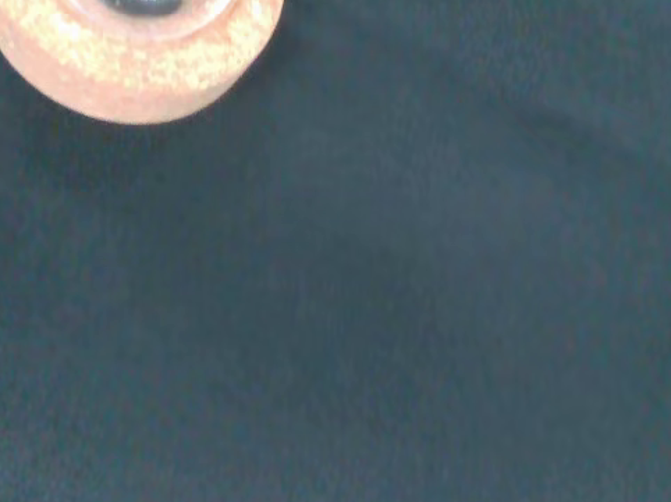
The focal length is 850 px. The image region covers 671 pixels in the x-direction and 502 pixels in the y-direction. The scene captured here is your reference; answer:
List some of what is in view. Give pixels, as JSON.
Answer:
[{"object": "cork ring", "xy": [132, 43]}]

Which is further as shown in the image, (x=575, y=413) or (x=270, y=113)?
(x=575, y=413)

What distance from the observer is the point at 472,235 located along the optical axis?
0.288 metres

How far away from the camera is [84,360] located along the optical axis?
9.31 inches

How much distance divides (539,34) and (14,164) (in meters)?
0.185

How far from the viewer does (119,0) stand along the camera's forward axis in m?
0.217

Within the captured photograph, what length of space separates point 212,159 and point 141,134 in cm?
2.1

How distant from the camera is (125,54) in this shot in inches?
8.61

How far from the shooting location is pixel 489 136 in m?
0.295

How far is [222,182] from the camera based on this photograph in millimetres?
257

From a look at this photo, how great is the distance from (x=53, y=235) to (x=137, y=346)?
0.038 m

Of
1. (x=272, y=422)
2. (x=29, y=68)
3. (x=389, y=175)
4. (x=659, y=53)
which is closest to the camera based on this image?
(x=29, y=68)

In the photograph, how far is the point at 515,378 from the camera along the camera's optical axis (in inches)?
11.30

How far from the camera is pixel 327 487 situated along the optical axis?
0.257 meters

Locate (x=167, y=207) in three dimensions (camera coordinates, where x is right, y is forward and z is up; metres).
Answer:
(-0.049, 0.250, 0.013)

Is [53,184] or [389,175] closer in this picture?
[53,184]

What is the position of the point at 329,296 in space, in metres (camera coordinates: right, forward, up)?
(-0.002, 0.265, -0.014)

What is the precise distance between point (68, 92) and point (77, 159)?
0.071ft
